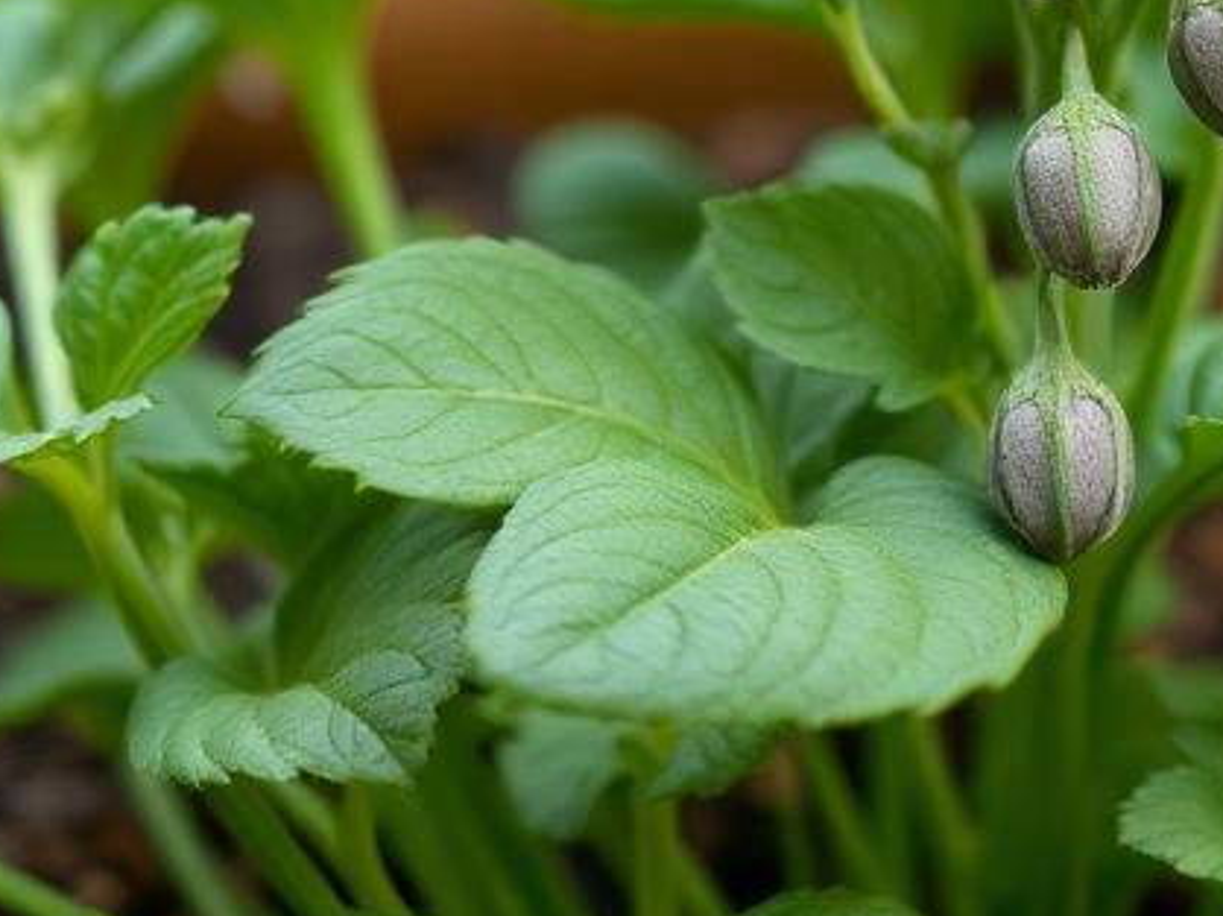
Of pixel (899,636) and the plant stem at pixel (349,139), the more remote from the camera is the plant stem at pixel (349,139).
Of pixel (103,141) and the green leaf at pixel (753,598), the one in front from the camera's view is the green leaf at pixel (753,598).
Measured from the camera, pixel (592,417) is 16.5 inches away.
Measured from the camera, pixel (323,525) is 17.6 inches away.
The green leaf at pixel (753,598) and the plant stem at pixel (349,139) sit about 5.0 inches from each other.
